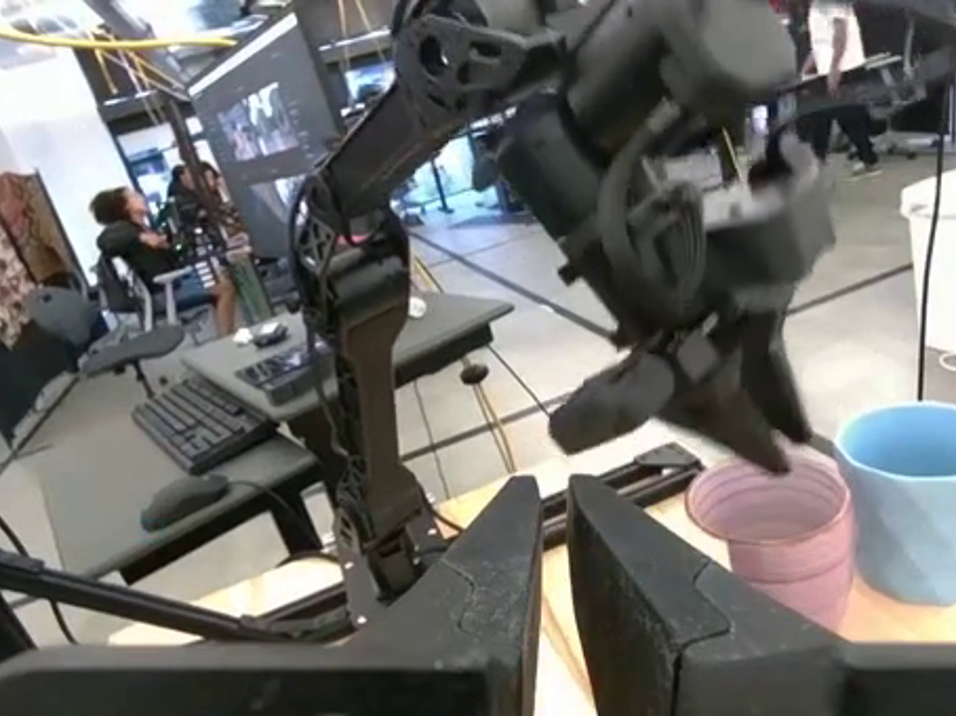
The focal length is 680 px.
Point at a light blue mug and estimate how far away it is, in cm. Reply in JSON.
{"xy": [923, 500], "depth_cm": 37.2}
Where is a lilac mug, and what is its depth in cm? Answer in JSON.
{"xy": [775, 533], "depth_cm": 37.8}
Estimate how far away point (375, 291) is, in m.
0.523
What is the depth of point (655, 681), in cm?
6.8
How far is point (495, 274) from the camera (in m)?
5.124
